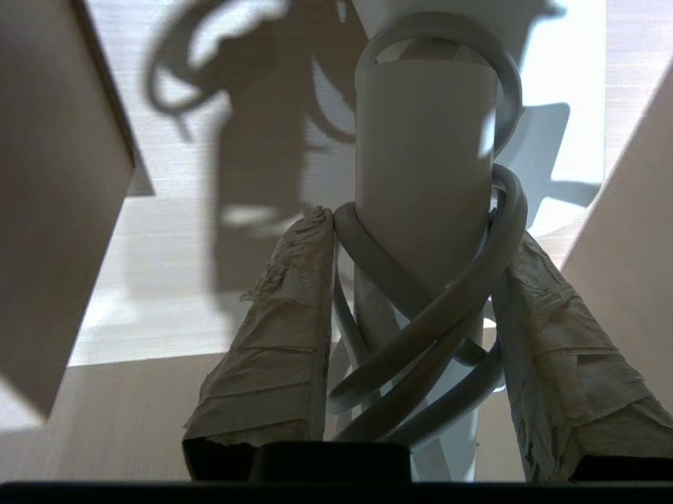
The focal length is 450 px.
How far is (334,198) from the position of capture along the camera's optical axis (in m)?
0.244

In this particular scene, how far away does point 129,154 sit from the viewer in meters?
0.219

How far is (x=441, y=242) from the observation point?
0.106 m

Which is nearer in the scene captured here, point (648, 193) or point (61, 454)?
point (648, 193)

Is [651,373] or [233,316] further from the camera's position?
[233,316]

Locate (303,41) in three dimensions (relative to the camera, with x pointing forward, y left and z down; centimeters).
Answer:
(18.9, 1.4, -8.8)

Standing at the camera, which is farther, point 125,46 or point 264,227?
point 264,227

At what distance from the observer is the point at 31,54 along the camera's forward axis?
150 millimetres

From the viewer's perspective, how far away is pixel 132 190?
9.19 inches

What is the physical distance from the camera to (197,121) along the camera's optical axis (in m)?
0.210

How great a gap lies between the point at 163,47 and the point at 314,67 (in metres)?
0.061

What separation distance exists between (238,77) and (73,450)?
25.4 centimetres

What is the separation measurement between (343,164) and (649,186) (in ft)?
0.470

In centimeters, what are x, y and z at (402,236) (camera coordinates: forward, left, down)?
(10.8, -1.6, -0.4)

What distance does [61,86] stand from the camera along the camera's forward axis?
0.542ft

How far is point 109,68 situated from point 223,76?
0.045 meters

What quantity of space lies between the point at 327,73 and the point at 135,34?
0.077 meters

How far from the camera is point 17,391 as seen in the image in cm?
13.2

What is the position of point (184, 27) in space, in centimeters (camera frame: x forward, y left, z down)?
(18.3, 6.0, -8.9)

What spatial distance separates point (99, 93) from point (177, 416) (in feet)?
0.684

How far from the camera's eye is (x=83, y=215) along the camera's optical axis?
0.577 ft
